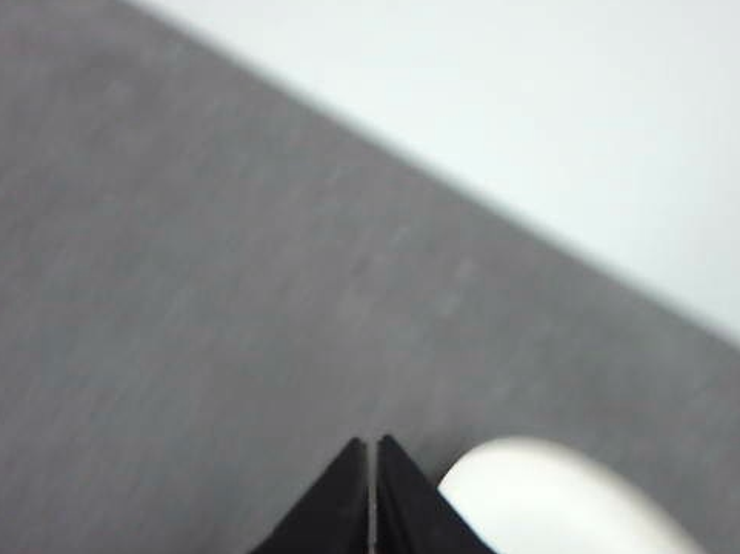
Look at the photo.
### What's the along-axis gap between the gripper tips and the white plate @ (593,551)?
Around 187 millimetres

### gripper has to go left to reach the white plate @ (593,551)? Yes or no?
No

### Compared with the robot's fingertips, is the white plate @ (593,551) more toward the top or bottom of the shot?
Bottom

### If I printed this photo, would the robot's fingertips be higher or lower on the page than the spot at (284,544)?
Higher

